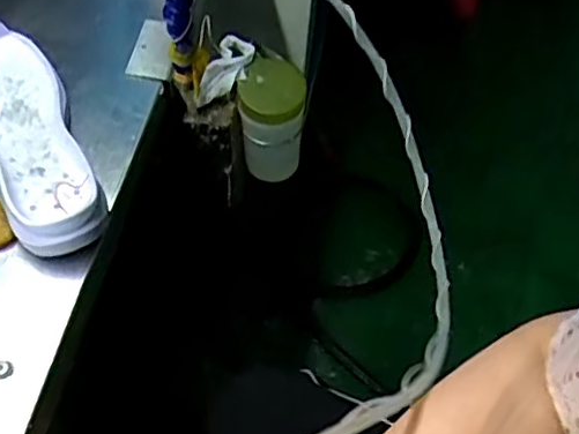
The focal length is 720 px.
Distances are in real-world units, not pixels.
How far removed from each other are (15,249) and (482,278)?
1342 mm

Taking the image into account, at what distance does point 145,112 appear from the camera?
2.328 feet

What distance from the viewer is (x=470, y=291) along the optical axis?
67.75 inches

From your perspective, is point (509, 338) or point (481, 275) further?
point (481, 275)

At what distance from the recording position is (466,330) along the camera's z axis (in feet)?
4.935

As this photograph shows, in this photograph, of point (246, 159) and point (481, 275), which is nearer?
point (246, 159)

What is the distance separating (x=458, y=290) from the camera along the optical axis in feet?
5.632

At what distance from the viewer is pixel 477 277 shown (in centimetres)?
172.4

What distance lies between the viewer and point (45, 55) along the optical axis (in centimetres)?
71.0

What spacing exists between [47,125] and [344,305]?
0.892m

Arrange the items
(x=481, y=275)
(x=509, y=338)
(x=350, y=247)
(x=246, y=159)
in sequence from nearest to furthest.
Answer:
(x=509, y=338), (x=246, y=159), (x=350, y=247), (x=481, y=275)

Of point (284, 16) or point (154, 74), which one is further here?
point (284, 16)

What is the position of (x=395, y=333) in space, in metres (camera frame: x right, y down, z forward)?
(0.218, 0.238, 1.481)

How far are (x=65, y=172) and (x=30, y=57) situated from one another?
15.3 cm

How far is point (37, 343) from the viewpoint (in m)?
0.563

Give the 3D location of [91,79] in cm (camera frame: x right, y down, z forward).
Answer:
(-20.4, -14.3, 73.4)

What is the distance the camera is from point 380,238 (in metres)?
1.432

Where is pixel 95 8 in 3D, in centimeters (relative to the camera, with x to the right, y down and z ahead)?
(-21.6, -23.3, 79.2)

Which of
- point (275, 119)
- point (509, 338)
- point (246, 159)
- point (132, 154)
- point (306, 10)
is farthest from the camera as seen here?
point (306, 10)

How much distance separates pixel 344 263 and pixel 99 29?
775 mm

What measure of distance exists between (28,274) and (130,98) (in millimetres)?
220

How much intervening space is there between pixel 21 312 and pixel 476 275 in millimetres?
1323

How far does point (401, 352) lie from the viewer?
1483 millimetres
